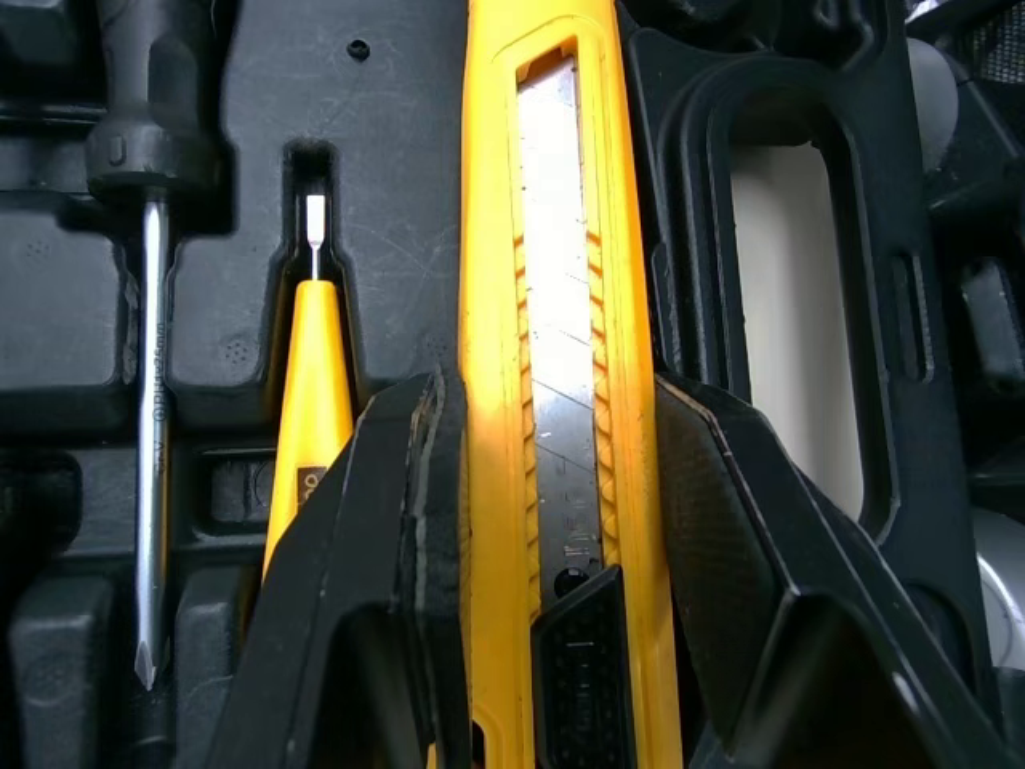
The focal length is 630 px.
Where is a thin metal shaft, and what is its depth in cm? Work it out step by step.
Position in the image: (154, 407)
Endpoints: (149, 688), (158, 202)
Size in the image = √((158 − 149)² + (688 − 202)²) = 486 px
True size ≈ 7.8 cm
Distance = focal length × true size / size in the image = 630 × 7.8 / 486 = 10.1 cm
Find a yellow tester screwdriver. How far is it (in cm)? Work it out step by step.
Position in the image: (314, 433)
Endpoints: (285, 384), (347, 391)
Size in the image = √((347 − 285)² + (391 − 384)²) = 62 px
True size ≈ 1.0 cm
Distance = focal length × true size / size in the image = 630 × 1.0 / 62 = 10.2 cm
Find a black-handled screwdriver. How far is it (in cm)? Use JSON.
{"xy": [154, 159], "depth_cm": 9.8}
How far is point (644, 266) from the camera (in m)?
0.107
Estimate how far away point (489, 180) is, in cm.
10.2
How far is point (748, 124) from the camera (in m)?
0.117
